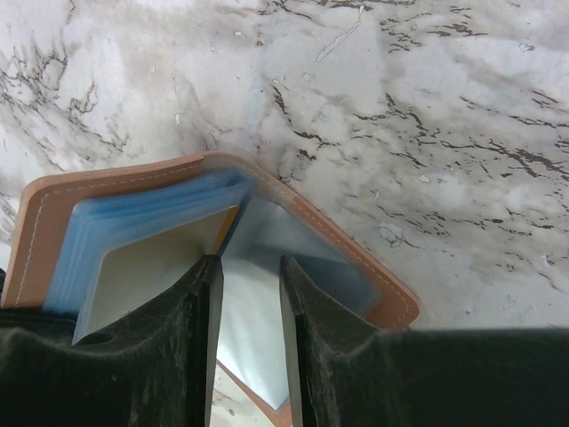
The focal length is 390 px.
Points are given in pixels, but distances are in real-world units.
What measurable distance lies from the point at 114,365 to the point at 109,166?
175 millimetres

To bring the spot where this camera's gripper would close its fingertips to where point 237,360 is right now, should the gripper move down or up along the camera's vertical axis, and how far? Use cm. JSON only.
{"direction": "down", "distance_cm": 5.2}

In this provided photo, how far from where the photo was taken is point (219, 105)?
14.9 cm

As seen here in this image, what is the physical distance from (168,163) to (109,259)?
3.4 centimetres

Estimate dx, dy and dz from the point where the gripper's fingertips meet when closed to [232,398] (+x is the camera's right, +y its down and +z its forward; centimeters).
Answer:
(-1.5, 8.1, 5.9)

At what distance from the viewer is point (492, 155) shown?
105mm

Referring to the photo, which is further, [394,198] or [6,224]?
[6,224]

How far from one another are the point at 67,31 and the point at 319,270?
0.554 ft

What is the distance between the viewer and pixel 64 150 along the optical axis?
22.1 centimetres

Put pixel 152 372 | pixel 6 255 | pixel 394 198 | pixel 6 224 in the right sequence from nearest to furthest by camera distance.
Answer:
pixel 152 372
pixel 394 198
pixel 6 224
pixel 6 255

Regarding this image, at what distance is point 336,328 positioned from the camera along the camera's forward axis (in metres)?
0.078

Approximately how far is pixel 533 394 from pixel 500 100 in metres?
0.089

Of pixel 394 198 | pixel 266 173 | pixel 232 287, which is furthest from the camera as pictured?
pixel 232 287

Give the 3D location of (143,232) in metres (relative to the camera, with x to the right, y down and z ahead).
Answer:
(-0.042, 0.006, 0.113)

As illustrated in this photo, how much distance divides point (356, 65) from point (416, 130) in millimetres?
26

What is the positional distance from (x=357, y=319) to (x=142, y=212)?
0.064m

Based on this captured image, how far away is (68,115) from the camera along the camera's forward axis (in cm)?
20.7

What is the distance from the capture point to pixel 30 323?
11.0cm

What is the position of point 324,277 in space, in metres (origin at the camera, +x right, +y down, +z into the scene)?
(0.015, 0.024, 0.145)

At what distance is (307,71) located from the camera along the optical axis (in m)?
0.125

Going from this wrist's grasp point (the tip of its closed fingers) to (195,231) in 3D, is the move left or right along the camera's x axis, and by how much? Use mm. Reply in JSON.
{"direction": "left", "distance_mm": 18}

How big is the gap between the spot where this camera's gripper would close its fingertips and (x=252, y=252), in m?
0.012

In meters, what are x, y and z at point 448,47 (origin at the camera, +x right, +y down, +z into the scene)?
(0.043, -0.043, 0.103)

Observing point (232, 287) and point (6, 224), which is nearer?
point (232, 287)

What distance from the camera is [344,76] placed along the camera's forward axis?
0.120 m

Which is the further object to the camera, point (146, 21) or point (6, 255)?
point (6, 255)

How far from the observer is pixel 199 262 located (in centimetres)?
13.2
